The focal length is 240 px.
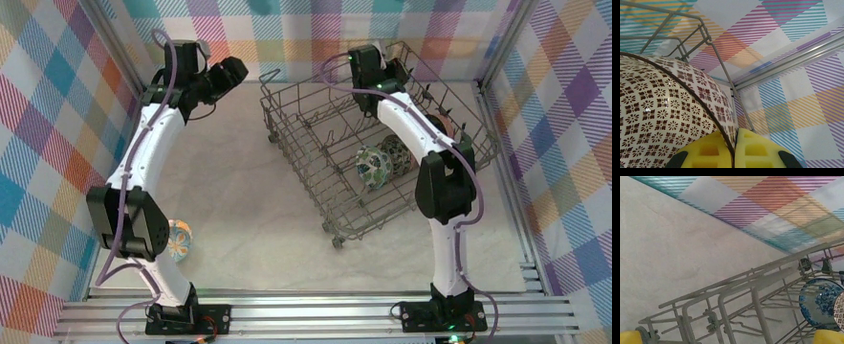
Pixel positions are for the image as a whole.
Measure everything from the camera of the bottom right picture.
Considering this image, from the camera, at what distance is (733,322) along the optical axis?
0.447m

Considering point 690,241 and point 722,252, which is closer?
point 690,241

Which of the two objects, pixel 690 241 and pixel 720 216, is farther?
pixel 720 216

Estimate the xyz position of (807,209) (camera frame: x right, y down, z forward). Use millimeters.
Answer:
(154, -103, 489)

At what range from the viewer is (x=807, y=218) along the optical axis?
0.518 metres

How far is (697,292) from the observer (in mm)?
414

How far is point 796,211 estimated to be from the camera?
497 mm

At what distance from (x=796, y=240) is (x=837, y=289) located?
0.158 metres

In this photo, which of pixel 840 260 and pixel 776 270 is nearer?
pixel 776 270

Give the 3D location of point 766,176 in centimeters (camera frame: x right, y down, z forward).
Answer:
(5.8, -14.2, 40.3)

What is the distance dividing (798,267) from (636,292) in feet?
1.286

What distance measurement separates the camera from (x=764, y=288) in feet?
1.677

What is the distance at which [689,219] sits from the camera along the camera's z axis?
452 millimetres

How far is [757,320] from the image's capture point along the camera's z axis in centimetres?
49.7

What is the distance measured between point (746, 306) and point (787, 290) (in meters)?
0.120

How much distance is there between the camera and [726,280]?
1.554 feet

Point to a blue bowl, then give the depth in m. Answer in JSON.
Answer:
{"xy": [820, 301], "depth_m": 0.555}

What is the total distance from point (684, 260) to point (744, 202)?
0.547 feet
